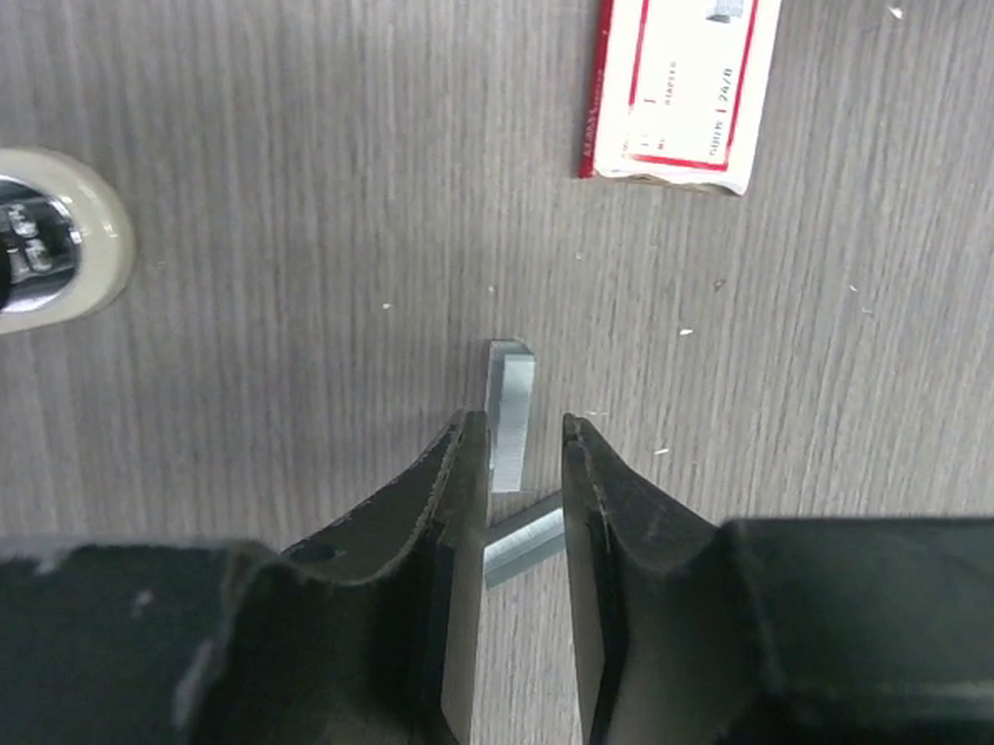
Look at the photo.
* **the pink-and-white box seen at (680,67) horizontal offset from tool tip:** Right: 36 millimeters
* **forward gap from the gripper tips along the tool axis to the pink-and-white box seen at (680,67):** 59 millimeters
